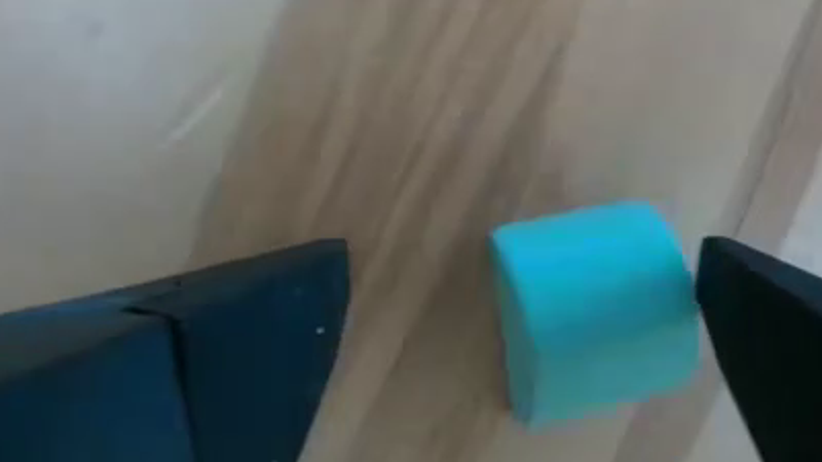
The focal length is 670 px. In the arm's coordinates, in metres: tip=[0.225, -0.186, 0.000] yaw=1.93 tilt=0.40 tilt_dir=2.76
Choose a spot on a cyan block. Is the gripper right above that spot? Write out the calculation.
Cyan block: pixel (594, 306)
Spot straight below the gripper: (520, 270)
Gap right in the picture: about 0.011 m
Gap up in the picture: about -0.005 m
Picture right, in the arm's axes = (cos(yaw), sin(yaw)) = (cos(1.93), sin(1.93)) = (-0.352, 0.936)
Picture up, in the arm's axes = (-sin(yaw), cos(yaw)) = (-0.936, -0.352)
Move = gap right * picture right + gap up * picture up = 0.011 * (-0.352, 0.936) + (-0.005) * (-0.936, -0.352) = (0.001, 0.012) m
Target = tip + move = (0.225, -0.186) + (0.001, 0.012) = (0.226, -0.174) m
Distance to move = sqrt(0.001^2 + 0.012^2) = 0.012 m
Lined up (within 0.02 m)? 0.012 < 0.02, so yes
